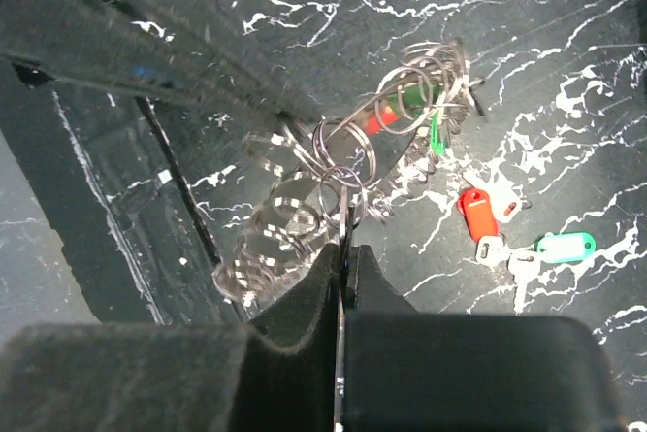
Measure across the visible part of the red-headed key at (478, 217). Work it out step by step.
Actual span ≈ 4.0 cm
Edge pixels: (469, 189), (484, 235)
Span in pixels = √((484 - 469)² + (235 - 189)²) = 48 px
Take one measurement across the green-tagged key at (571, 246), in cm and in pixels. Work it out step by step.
Actual span ≈ 4.9 cm
Edge pixels: (535, 248), (595, 246)
Span in pixels = √((595 - 535)² + (248 - 246)²) = 60 px
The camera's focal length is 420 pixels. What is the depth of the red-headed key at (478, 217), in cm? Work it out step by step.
Depth = focal length × actual span / span in pixels = 420 × 4.0 / 48 = 35.0 cm
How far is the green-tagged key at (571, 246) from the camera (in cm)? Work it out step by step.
Depth = focal length × actual span / span in pixels = 420 × 4.9 / 60 = 34.3 cm
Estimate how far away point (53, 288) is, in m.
0.369
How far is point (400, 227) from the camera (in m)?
0.352
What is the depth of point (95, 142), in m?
0.358
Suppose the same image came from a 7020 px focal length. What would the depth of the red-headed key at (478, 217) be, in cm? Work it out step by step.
Depth = focal length × actual span / span in pixels = 7020 × 4.0 / 48 = 585.0 cm
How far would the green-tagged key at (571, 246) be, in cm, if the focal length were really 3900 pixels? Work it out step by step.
Depth = focal length × actual span / span in pixels = 3900 × 4.9 / 60 = 318.5 cm
